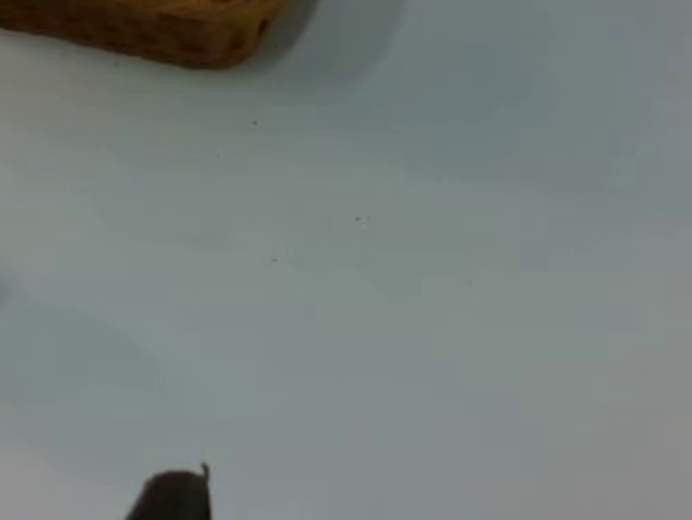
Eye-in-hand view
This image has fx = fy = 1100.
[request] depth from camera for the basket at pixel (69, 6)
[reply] 55.9 cm.
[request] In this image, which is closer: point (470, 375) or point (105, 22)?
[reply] Point (470, 375).
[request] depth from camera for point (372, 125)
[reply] 56.0 cm.
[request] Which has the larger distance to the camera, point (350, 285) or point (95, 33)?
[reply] Point (95, 33).
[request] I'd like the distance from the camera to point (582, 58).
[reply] 59.7 cm.
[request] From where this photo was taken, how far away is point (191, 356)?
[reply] 46.4 cm.
